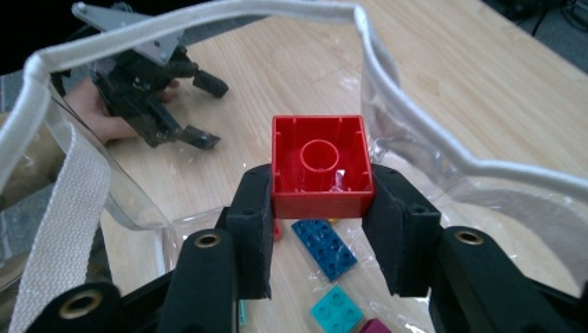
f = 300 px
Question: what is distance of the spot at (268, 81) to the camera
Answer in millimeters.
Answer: It's 401 millimeters away.

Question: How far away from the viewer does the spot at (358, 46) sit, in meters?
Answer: 0.428 meters.

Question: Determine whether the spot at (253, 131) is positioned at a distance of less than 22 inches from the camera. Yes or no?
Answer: Yes.

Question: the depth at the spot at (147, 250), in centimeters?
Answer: 29.7 centimeters from the camera.

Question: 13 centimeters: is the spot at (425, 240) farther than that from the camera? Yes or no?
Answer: No.

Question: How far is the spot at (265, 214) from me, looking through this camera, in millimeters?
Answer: About 78 millimeters from the camera.

